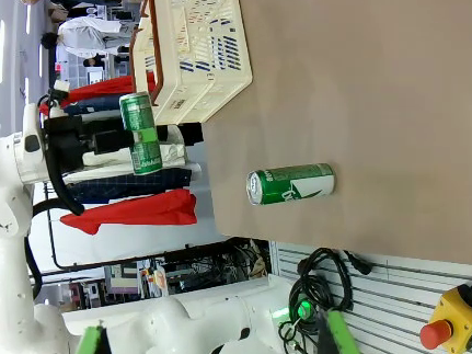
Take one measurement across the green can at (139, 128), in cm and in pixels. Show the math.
True size ~ 13.0 cm
Opposite edges: (133, 94), (149, 173)
Apparent size = sqrt((149 - 133)**2 + (173 - 94)**2) = 81 px
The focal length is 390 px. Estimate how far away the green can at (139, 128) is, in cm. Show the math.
Distance = focal length * true size / apparent size = 390 * 13.0 / 81 = 62.6 cm
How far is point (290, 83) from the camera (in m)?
0.68
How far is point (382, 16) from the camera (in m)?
0.43
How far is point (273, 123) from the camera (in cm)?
76.7
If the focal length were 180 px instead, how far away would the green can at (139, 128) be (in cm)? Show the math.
Distance = focal length * true size / apparent size = 180 * 13.0 / 81 = 28.9 cm
